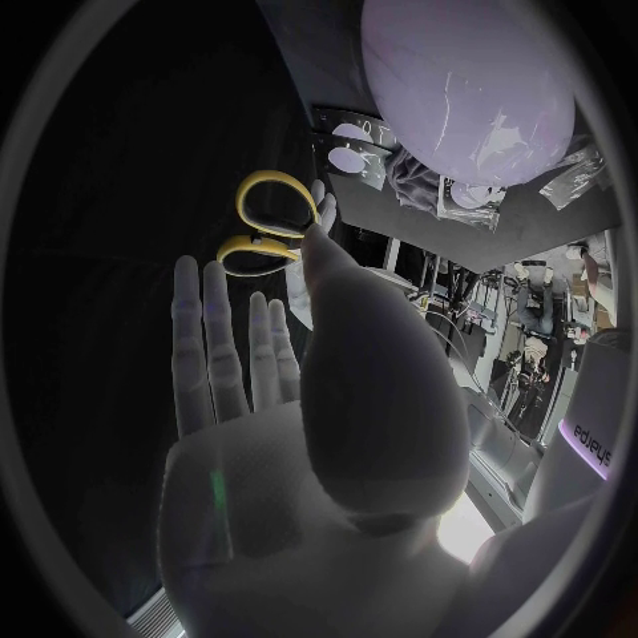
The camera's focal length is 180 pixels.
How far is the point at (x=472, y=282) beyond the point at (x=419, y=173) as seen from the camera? Roughly 29 centimetres.
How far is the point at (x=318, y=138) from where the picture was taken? The camera is 30 centimetres from the point at (x=318, y=138).
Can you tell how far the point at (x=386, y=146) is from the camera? Roughly 26 centimetres from the viewpoint.
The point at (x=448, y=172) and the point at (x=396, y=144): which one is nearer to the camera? The point at (x=448, y=172) is nearer.
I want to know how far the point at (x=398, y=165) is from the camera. Approximately 28 centimetres.
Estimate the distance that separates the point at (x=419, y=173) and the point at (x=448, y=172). 23 centimetres
